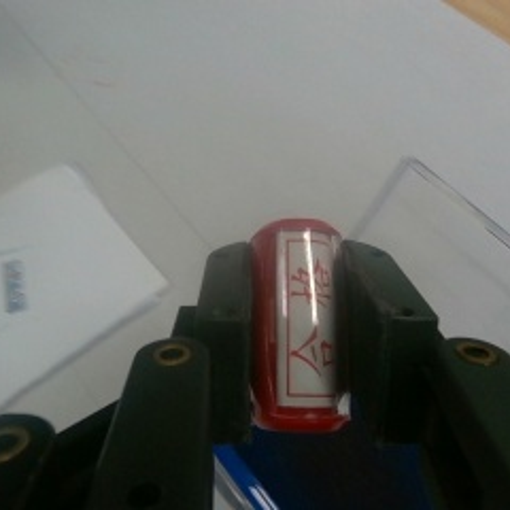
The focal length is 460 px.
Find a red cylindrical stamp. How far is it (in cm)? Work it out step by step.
Location: (296, 392)
Edges: (298, 219), (300, 430)
Apparent size = √((300 − 298)² + (430 − 219)²) = 211 px
True size ≈ 4.4 cm
Depth = focal length × true size ÷ apparent size = 460 × 4.4 ÷ 211 = 9.6 cm
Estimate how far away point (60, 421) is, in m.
0.205
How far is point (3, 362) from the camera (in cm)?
21.5
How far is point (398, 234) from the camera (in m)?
0.266
